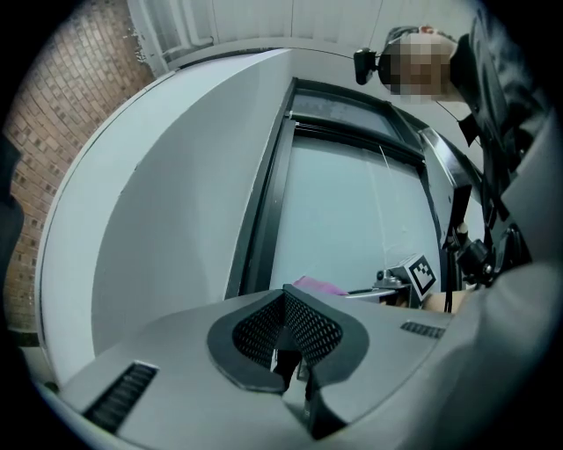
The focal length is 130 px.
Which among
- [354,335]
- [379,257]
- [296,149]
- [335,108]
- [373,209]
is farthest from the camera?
[335,108]

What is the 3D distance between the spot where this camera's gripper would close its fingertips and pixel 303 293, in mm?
19

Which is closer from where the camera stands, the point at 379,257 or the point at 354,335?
the point at 354,335

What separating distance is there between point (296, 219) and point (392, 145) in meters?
0.676

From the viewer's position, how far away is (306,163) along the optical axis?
55.4cm

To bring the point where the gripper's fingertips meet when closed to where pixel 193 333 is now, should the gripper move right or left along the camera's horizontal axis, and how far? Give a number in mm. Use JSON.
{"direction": "left", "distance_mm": 50}

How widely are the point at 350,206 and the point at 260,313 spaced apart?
0.502 metres

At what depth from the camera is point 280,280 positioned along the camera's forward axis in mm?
372

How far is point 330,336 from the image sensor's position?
57 mm

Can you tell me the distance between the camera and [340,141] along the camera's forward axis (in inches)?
22.97

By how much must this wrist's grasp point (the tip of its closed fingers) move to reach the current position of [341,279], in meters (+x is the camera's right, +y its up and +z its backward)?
(0.175, -0.121, -0.267)

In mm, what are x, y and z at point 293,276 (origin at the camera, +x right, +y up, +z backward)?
(31, -156, -379)

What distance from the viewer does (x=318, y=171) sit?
53.6cm

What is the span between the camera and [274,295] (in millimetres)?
94

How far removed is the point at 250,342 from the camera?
0.063m

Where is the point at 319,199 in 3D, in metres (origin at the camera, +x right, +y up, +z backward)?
(0.138, 0.091, -0.483)

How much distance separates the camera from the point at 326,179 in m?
0.522

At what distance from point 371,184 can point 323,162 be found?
244 mm

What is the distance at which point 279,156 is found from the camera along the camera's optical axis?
0.451 meters

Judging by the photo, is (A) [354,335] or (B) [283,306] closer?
(A) [354,335]

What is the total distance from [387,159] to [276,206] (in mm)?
738

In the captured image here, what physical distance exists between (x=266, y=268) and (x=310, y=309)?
0.248 meters

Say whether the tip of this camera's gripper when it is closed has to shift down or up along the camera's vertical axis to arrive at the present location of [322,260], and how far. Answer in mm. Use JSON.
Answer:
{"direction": "down", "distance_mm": 61}

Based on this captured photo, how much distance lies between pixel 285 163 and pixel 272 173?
0.209ft

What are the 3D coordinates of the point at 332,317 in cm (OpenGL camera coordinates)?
(2.7, -5.0, -6.0)

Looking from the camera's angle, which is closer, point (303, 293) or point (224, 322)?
point (224, 322)

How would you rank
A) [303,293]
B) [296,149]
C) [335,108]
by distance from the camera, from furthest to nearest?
1. [335,108]
2. [296,149]
3. [303,293]
